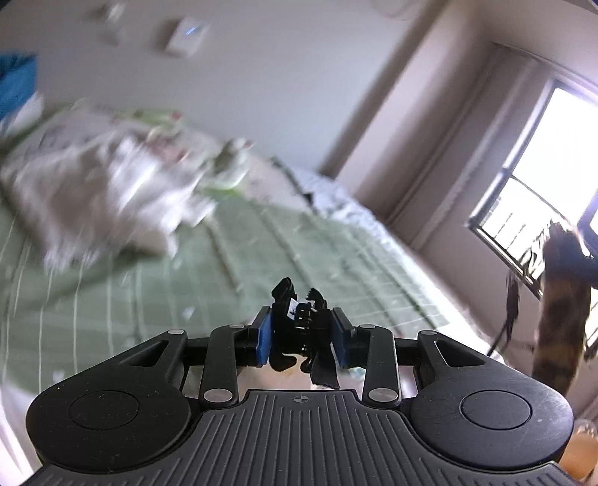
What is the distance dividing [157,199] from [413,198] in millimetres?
1943

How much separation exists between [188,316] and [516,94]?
232.2cm

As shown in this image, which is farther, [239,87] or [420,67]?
[420,67]

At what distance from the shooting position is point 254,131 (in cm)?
136.4

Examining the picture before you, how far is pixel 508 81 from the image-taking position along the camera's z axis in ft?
4.444

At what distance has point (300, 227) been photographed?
0.814m

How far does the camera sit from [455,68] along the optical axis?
4.778 feet

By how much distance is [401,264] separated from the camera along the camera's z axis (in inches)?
40.94

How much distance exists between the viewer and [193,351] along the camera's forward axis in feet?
0.280

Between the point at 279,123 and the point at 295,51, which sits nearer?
the point at 295,51

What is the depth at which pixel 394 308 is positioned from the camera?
712mm

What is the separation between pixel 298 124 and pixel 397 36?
0.857 meters

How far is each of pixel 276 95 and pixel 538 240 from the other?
185.7cm

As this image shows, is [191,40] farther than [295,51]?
No

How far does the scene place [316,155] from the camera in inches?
63.92

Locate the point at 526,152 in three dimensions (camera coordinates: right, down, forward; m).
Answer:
(1.641, -0.690, 1.441)

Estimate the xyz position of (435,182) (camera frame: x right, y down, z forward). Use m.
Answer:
(0.998, -0.477, 1.849)

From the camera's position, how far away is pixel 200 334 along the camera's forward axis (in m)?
0.353

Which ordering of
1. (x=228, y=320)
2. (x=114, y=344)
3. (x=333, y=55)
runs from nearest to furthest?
(x=114, y=344) → (x=228, y=320) → (x=333, y=55)

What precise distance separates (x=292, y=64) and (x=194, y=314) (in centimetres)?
130.9

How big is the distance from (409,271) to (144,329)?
37.78 inches

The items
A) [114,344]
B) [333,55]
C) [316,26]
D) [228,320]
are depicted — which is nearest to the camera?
[114,344]

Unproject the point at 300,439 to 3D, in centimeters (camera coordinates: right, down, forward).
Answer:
(0.0, 3.9, 4.7)
